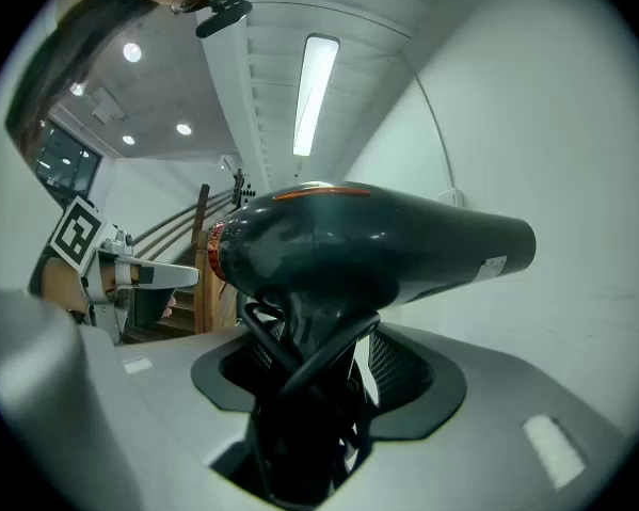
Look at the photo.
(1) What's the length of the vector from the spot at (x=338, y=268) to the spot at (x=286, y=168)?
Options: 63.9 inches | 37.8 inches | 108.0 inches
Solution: 108.0 inches
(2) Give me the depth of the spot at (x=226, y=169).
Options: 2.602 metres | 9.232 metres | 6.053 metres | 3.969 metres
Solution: 3.969 metres
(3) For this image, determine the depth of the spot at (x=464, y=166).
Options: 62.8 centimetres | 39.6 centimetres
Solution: 39.6 centimetres
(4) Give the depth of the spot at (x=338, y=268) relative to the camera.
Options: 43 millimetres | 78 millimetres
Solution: 78 millimetres
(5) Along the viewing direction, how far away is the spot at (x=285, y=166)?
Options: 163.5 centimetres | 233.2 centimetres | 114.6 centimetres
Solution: 233.2 centimetres
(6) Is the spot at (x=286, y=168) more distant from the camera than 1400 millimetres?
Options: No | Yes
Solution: Yes
